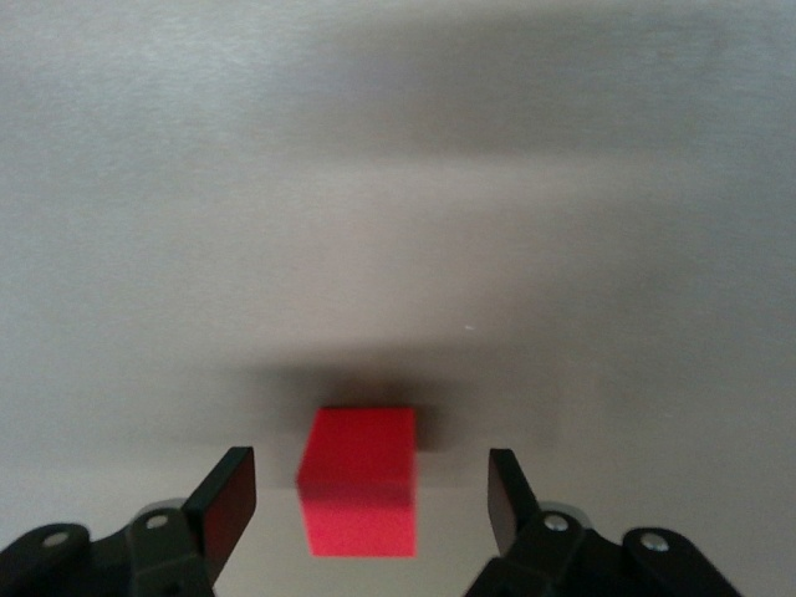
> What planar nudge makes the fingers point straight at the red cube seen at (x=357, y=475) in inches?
left: 0.1 inches and up: 0.5 inches
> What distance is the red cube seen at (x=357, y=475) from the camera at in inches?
5.7 inches
